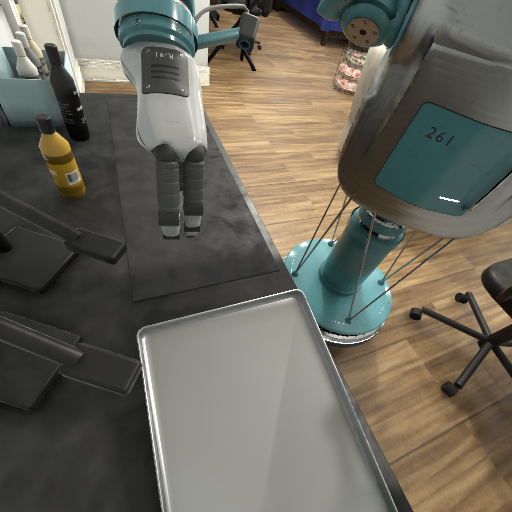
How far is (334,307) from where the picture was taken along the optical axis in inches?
39.54

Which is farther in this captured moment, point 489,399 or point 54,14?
point 54,14

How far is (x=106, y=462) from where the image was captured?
0.867 ft

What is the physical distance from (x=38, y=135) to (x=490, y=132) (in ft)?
2.723

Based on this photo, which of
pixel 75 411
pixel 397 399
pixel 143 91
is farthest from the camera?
pixel 397 399

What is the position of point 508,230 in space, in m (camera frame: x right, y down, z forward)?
(1.836, -0.185, 2.011)

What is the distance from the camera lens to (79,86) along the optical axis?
79.21 inches

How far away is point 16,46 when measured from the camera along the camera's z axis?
0.489m

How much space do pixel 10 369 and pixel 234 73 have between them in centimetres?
343.3

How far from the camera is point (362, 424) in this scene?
1.065 ft

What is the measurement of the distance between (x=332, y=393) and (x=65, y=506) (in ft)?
0.886

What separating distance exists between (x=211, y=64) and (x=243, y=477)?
12.014 ft

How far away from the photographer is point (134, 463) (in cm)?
26.7

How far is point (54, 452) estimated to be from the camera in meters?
0.262

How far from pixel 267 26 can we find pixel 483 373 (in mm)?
5516

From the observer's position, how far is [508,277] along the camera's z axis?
3.185 ft

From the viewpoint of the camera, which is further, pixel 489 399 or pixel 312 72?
pixel 312 72

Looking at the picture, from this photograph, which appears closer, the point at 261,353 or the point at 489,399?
the point at 261,353

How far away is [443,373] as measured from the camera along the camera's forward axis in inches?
47.73

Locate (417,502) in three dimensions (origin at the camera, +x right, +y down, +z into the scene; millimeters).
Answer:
(530, 809, 907)

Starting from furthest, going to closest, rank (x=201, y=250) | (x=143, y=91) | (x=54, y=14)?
(x=54, y=14) > (x=201, y=250) > (x=143, y=91)

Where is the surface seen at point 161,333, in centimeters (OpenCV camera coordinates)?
(-10.3, 8.5, 30.2)

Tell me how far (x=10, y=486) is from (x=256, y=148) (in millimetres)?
2144
